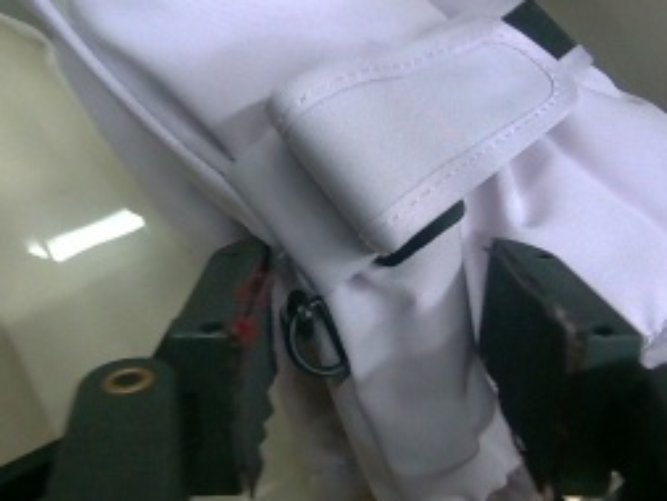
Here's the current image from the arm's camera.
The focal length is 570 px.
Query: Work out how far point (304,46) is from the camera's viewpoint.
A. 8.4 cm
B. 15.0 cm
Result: A.
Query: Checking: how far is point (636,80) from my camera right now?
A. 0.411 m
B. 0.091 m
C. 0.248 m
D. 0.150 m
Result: D.
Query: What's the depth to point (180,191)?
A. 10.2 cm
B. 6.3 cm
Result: A.
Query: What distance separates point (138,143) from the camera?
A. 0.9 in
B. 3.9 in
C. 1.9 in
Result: B.
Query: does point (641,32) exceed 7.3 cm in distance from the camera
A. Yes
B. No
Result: A.
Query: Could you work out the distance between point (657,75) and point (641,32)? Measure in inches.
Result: 0.4 in
